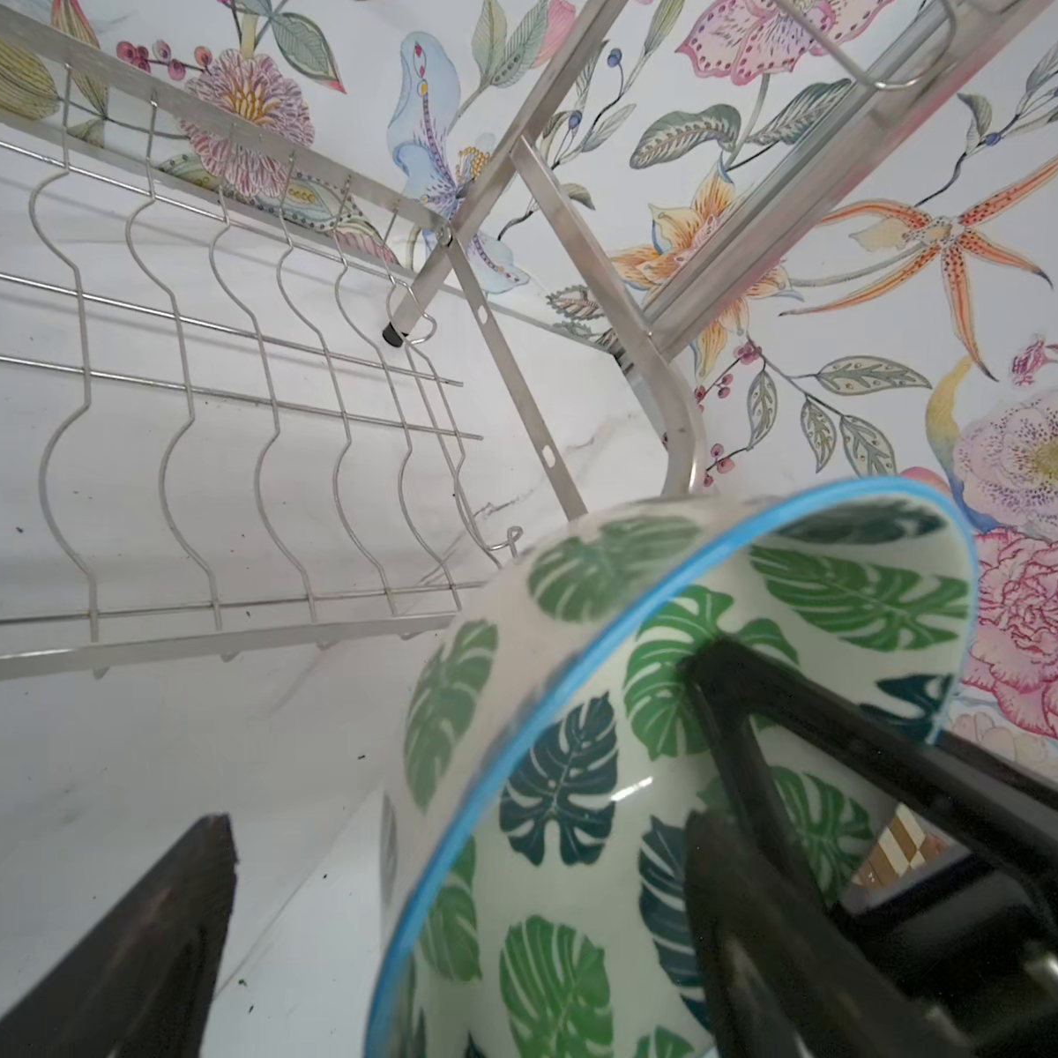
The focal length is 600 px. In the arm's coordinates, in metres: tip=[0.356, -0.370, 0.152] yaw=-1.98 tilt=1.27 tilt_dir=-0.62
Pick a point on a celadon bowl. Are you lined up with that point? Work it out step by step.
Celadon bowl: pixel (555, 769)
Where the gripper would land if it went straight down: (192, 979)
Gap right in the image ≈ 0.039 m
Gap up in the image ≈ 0.028 m
Image right, in the arm's axes = (cos(yaw), sin(yaw)) = (cos(-1.98), sin(-1.98)) = (-0.398, -0.917)
Image up, in the arm's axes = (-sin(yaw), cos(yaw)) = (0.917, -0.398)
Move = gap right × image right + gap up × image up = 0.039 × (-0.398, -0.917) + 0.028 × (0.917, -0.398) = (0.010, -0.047) m
Target = tip + move = (0.356, -0.370) + (0.010, -0.047) = (0.366, -0.417) m
Length of the move = √(0.010² + (-0.047)²) = 0.048 m
Lined up (within 0.02 m)? 0.048 ≥ 0.02, so no
